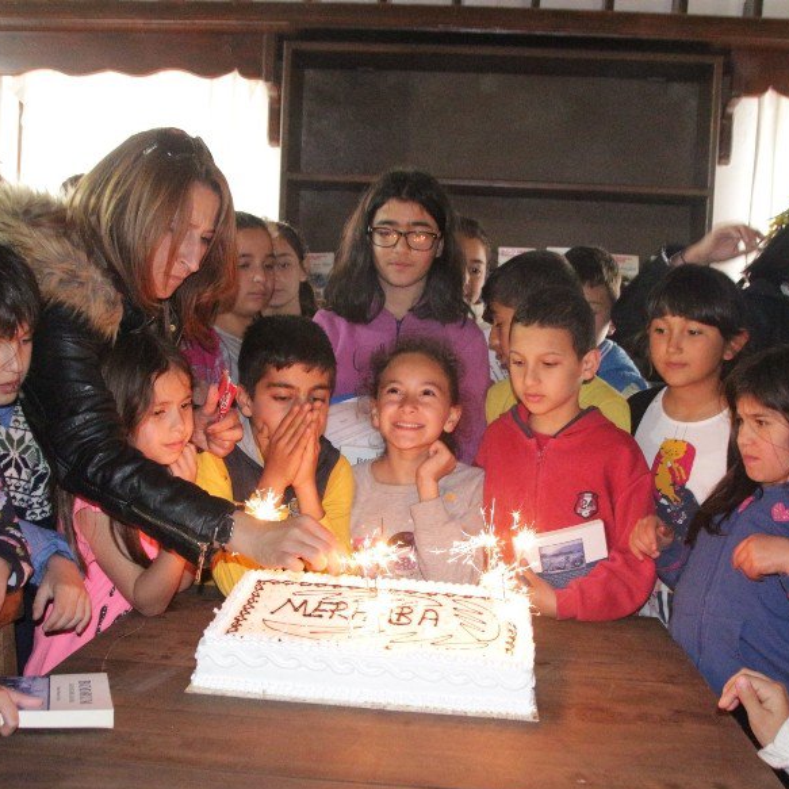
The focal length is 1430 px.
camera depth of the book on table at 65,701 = 1.71 m
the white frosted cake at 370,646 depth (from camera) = 1.82 m
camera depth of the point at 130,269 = 2.22 m
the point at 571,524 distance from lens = 2.52 m
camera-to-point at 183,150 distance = 2.24 m
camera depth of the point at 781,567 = 2.24 m
